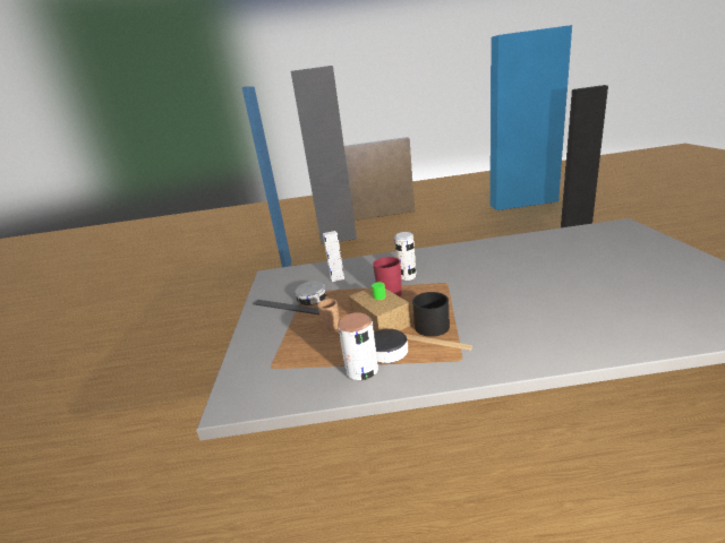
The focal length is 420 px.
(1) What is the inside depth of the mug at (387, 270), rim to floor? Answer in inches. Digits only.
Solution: 3.7
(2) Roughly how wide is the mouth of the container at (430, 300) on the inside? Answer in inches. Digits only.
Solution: 2.9
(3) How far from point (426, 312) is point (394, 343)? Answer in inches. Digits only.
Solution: 4.0
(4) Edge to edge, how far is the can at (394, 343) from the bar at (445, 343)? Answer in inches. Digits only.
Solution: 0.6
